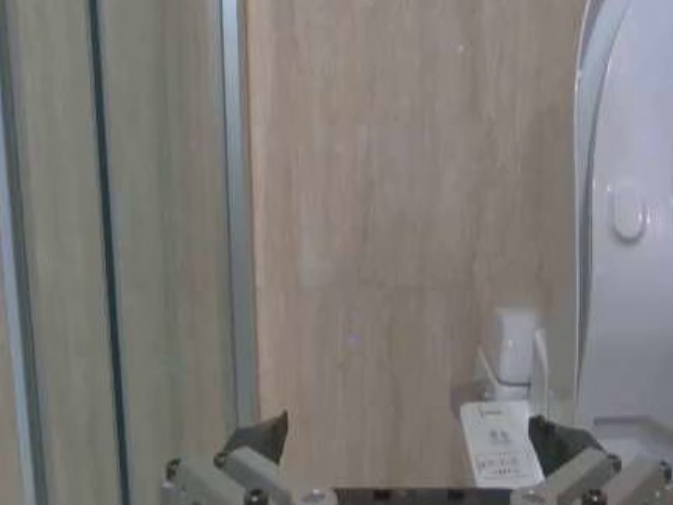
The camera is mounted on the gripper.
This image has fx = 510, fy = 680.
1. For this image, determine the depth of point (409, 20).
The estimated depth of point (409, 20) from the camera is 799 mm.
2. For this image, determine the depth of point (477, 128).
The estimated depth of point (477, 128) from the camera is 796 mm.
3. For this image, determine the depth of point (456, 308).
The estimated depth of point (456, 308) from the camera is 822 mm.
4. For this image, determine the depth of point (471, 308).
The estimated depth of point (471, 308) from the camera is 821 mm.
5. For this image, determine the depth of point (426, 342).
The estimated depth of point (426, 342) from the camera is 829 mm.
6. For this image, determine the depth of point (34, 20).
The estimated depth of point (34, 20) from the camera is 807 mm.
